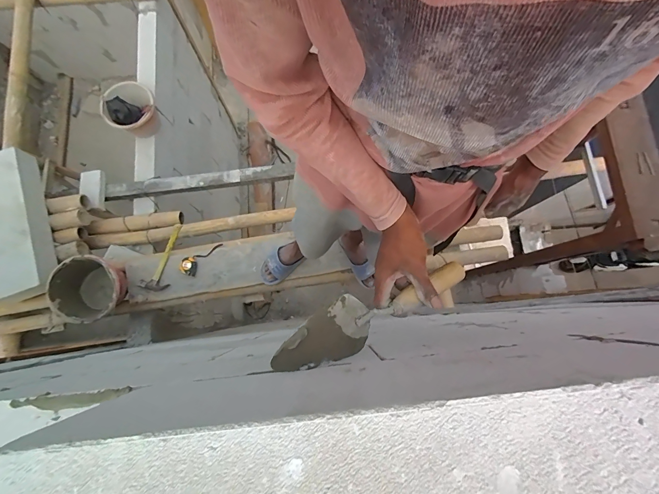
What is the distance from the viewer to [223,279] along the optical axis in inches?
49.46

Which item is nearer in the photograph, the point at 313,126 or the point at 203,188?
the point at 313,126

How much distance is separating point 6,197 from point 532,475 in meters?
1.684

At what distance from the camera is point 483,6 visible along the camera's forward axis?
0.168 meters

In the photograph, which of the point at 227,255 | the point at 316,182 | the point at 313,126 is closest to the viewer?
the point at 313,126

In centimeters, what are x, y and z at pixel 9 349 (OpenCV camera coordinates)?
(-121.1, 38.7, 118.9)

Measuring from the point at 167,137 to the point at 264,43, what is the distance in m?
1.634

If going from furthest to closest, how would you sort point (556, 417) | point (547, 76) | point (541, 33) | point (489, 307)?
1. point (489, 307)
2. point (556, 417)
3. point (547, 76)
4. point (541, 33)

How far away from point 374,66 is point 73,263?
1316 millimetres

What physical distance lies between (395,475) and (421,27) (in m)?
0.292

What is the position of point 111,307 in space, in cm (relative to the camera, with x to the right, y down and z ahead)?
(-77.0, 21.5, 110.9)

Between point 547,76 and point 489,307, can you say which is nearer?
point 547,76

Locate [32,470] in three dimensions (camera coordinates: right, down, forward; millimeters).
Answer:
(-207, 156, 219)

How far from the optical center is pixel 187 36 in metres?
1.927

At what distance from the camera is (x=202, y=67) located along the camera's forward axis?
7.250 feet

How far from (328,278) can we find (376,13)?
1.162 m

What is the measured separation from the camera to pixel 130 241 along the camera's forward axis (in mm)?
1378

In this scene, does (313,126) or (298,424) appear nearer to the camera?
(298,424)

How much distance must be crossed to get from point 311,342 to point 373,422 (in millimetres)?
199

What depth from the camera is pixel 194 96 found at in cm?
203.8

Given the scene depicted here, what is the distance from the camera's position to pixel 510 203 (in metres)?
0.583

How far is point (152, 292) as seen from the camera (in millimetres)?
1216

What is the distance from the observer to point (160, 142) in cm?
157.8
